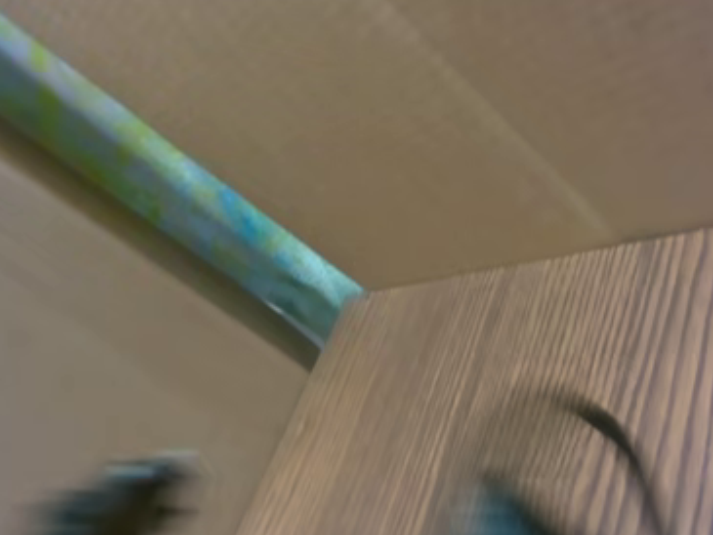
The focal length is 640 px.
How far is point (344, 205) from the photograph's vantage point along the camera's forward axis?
0.401 metres

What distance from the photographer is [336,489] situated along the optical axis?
0.384m

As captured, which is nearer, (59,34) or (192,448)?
(59,34)

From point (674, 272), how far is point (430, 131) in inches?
5.05

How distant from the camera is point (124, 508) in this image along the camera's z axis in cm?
7.4

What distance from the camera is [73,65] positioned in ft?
1.258

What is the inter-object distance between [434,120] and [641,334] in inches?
5.29

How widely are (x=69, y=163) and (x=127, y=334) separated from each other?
0.130 meters

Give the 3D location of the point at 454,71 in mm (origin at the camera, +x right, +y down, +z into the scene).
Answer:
(41, -84, 272)

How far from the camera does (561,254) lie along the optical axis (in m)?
0.353

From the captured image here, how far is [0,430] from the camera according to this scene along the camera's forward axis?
0.354 m

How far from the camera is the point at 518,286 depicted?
367mm

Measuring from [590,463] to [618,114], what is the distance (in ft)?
0.470

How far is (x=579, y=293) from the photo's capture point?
32.8 centimetres

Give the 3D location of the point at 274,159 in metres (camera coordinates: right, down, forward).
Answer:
(-0.051, -0.066, 0.386)

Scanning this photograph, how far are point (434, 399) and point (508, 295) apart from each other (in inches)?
2.87

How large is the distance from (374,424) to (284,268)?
0.149 meters

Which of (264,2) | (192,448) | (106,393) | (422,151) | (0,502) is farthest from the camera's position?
(192,448)

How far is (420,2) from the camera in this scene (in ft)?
0.815

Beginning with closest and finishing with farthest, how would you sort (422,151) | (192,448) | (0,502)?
(422,151)
(0,502)
(192,448)

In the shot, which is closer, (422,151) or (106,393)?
(422,151)

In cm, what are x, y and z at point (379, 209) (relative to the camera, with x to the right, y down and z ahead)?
(1.4, -3.5, 39.0)

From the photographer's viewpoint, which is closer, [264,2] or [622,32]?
[622,32]
